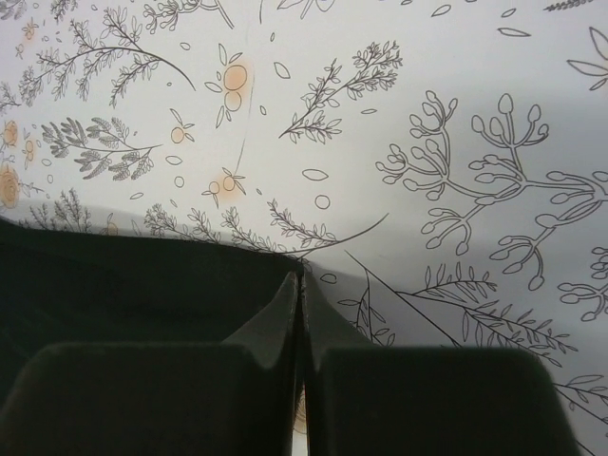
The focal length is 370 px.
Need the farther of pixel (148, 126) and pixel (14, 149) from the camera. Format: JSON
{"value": "pixel (14, 149)"}

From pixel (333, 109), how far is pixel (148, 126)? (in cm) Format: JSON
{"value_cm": 10.4}

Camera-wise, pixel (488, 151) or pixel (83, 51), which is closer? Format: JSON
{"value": "pixel (488, 151)"}

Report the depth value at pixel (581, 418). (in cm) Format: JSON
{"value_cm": 11.2}

